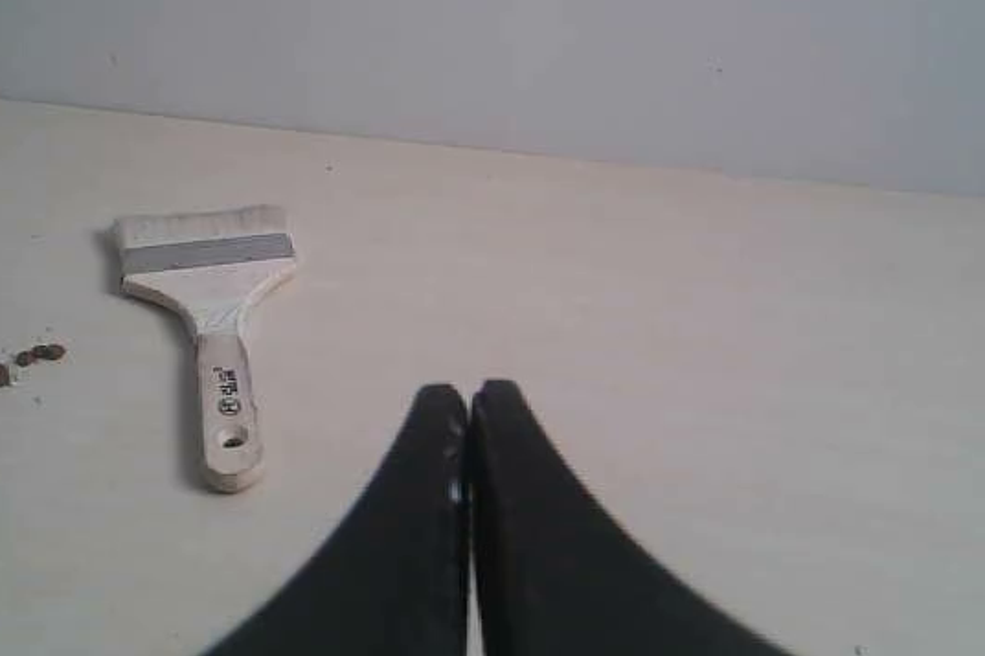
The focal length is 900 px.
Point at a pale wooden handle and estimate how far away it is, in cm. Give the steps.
Location: (230, 427)
Opposite edges: (202, 413), (255, 409)
Apparent size = √((255 - 202)² + (413 - 409)²) = 53 px
Physical size ≈ 2.4 cm
Depth = focal length × physical size / apparent size = 900 × 2.4 / 53 = 40.8 cm
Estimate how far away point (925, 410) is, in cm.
45.2
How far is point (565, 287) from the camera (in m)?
0.529
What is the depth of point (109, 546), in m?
0.351
